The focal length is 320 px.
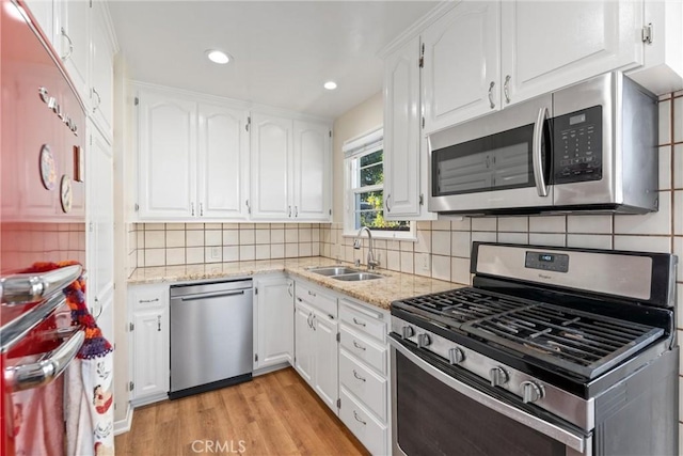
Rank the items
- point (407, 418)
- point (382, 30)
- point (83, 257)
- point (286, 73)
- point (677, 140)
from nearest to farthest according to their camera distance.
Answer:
point (83, 257), point (677, 140), point (407, 418), point (382, 30), point (286, 73)

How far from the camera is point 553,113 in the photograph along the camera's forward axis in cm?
111

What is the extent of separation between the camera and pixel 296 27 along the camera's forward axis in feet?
5.74

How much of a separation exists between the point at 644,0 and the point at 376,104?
189 centimetres

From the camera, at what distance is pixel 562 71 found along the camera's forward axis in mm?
1096

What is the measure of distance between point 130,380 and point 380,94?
2845 mm

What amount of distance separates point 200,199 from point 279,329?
130cm

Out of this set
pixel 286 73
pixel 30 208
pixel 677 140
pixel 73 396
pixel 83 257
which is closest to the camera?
pixel 30 208

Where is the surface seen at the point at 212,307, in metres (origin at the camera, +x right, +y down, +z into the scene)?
(-0.99, 0.61, 2.44)

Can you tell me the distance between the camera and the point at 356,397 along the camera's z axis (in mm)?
1804

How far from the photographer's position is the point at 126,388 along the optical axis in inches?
80.9

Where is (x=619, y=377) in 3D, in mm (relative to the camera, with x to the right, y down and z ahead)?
(737, 396, 836)

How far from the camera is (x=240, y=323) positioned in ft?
8.36

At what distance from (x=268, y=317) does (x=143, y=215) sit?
129 cm

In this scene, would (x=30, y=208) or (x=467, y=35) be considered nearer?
(x=30, y=208)

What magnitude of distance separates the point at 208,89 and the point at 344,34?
4.38ft

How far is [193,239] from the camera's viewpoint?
2.92 m

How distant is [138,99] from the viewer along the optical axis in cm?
246

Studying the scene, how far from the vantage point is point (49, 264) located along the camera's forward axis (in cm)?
58

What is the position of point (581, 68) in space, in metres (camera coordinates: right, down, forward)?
(0.80, -0.53, 1.05)

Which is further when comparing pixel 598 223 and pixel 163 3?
pixel 163 3

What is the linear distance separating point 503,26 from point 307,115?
2.16 metres
